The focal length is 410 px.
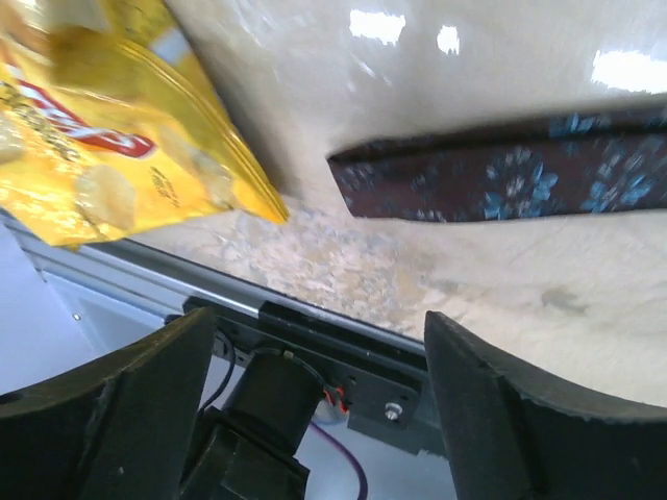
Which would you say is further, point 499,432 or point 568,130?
point 568,130

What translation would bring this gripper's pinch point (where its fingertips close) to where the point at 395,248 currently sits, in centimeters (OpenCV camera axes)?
(3.8, -2.7, 7.1)

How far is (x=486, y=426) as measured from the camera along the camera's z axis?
3.53 inches

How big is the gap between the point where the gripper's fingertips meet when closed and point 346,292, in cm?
11.3

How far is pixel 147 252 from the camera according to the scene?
32.6 centimetres

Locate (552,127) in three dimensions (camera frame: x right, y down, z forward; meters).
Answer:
(0.076, -0.045, 0.145)

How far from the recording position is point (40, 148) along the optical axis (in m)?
0.246

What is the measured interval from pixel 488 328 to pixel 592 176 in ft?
0.384

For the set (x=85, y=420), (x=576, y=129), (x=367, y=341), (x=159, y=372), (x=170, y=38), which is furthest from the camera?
(x=367, y=341)

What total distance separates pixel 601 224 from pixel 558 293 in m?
0.044

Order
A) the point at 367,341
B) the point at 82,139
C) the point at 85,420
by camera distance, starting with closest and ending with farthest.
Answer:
the point at 85,420, the point at 82,139, the point at 367,341

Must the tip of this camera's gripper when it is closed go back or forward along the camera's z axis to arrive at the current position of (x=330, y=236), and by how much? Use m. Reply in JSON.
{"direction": "forward", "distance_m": 0.084}

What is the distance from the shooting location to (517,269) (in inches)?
7.81

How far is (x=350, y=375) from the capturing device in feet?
1.019

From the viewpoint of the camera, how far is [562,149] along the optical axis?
0.454 ft

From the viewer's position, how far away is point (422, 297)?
0.237 metres

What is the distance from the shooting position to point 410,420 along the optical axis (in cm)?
32.0

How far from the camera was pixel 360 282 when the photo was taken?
24.9cm

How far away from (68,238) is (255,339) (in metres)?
0.156

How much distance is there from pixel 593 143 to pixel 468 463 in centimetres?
10.8

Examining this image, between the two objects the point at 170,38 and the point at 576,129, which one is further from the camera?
the point at 170,38

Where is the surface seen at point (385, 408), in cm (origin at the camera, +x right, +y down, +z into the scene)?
(3.6, 12.4, 32.3)

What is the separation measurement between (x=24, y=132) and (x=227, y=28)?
15.4cm

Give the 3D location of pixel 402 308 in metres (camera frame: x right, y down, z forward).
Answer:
(0.039, 0.034, 0.251)

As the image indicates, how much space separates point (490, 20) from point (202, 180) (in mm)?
141

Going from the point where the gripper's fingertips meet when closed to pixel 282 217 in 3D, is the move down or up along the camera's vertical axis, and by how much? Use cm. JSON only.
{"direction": "up", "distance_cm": 4.3}

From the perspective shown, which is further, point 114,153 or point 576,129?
point 114,153
